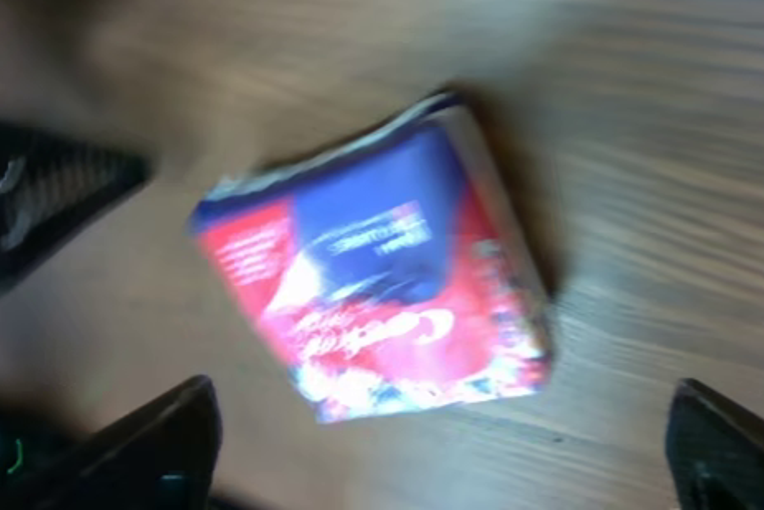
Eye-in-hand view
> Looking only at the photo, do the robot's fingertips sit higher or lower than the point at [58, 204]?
Lower.
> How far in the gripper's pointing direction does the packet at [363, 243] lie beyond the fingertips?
11.6 centimeters.
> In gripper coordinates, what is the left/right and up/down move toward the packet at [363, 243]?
Left by 3.1 centimeters / down by 2.9 centimeters.
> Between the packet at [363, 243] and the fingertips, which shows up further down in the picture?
The fingertips.
